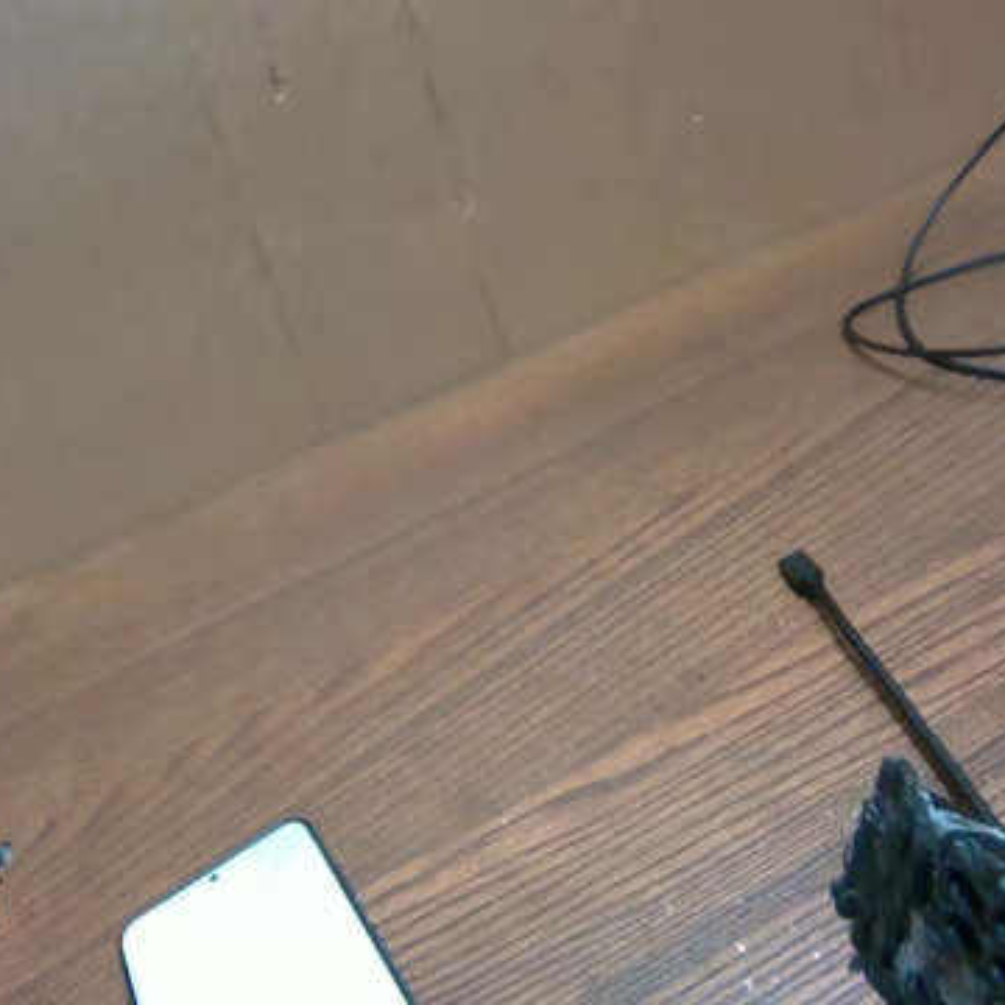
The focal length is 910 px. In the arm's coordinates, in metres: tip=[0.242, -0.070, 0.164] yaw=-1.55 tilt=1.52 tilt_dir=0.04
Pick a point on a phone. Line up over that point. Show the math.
Phone: at (258, 936)
Going straight down, the gripper lands: below the picture
Offset right in the picture ≈ -0.107 m
Offset up in the picture ≈ 0.120 m
Picture right, in the arm's axes = (cos(yaw), sin(yaw)) = (cos(-1.55), sin(-1.55)) = (0.021, -1.000)
Picture up, in the arm's axes = (-sin(yaw), cos(yaw)) = (1.000, 0.021)
Move = offset right × picture right + offset up × picture up = -0.107 × (0.021, -1.000) + 0.120 × (1.000, 0.021) = (0.118, 0.110) m
Target = tip + move = (0.242, -0.070) + (0.118, 0.110) = (0.360, 0.040) m
Length of the move = √(0.118² + 0.110²) = 0.161 m
Lined up to begin with (within 0.02 m)? 0.161 ≥ 0.02, so no
